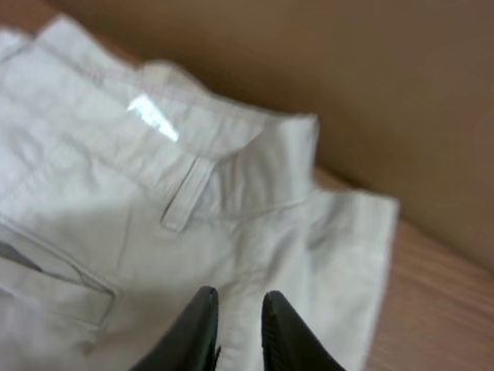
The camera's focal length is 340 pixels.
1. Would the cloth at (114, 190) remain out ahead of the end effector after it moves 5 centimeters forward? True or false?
true
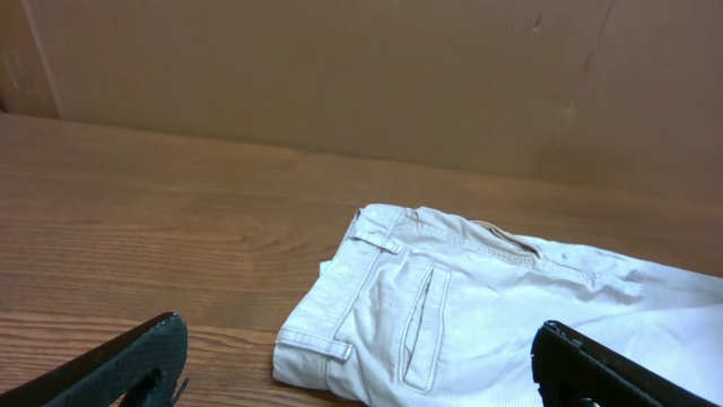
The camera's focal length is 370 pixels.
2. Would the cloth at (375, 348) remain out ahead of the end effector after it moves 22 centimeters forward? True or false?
false
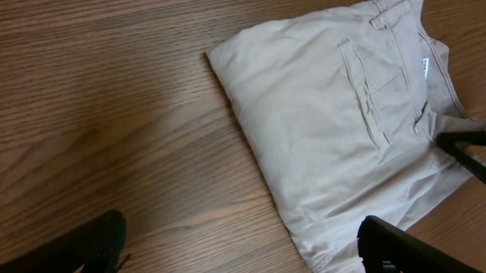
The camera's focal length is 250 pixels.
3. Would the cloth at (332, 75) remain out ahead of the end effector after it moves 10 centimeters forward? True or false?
true
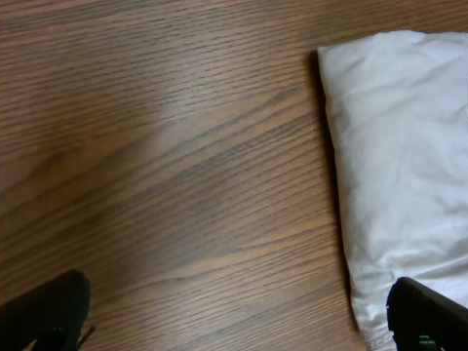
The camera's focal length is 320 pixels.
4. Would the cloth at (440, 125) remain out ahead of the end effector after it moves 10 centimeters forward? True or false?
true
